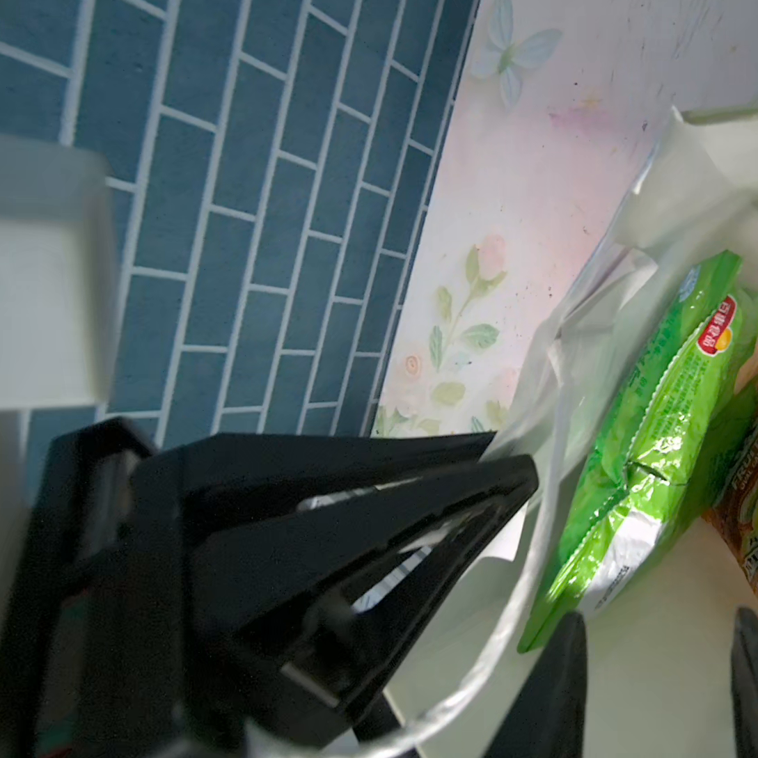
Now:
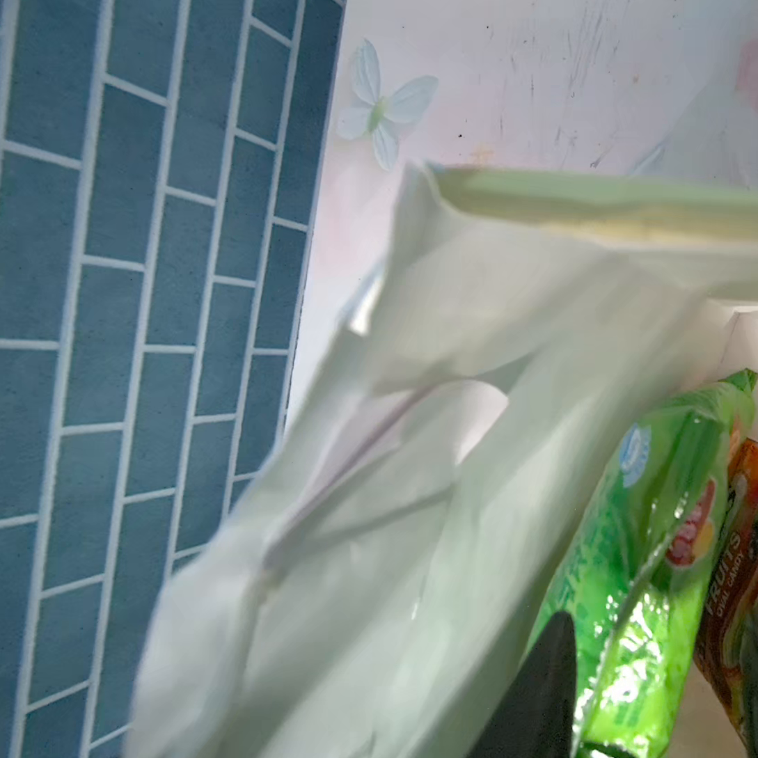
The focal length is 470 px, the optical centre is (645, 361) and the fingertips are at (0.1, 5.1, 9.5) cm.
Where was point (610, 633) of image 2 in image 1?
[657, 389]
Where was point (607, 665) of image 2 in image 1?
[652, 414]
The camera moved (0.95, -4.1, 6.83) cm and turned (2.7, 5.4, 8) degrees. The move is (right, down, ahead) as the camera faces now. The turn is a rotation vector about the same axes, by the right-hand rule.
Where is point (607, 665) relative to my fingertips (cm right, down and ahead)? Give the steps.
Same point in image 1: (652, 414)
Lens distortion: small
Corrected for the turn = (652, 414) rotated by (-2.7, -5.4, -8) degrees = (617, 438)
Parallax in y = 438 - 665 = -227 px
Pixels from centre = 438 - 361 = 77 px
Depth = (focal length × move down - pixels from centre × move ahead) / parallax = (470 × (-4.1) - 77 × 6.83) / (-227) = (-1927 - 525.91) / (-227) = -2452.91 / (-227) = 10.8 cm
Right of the camera ≈ -0.9 cm
Down from the camera ≈ 6.5 cm
From the fingertips = (right, down, depth) - fingertips = (-0.9, 6.5, 10.8) - (0.1, 5.1, 9.5) = (-1.0, 1.4, 1.3) cm
Would closing now pinch that exact spot? no
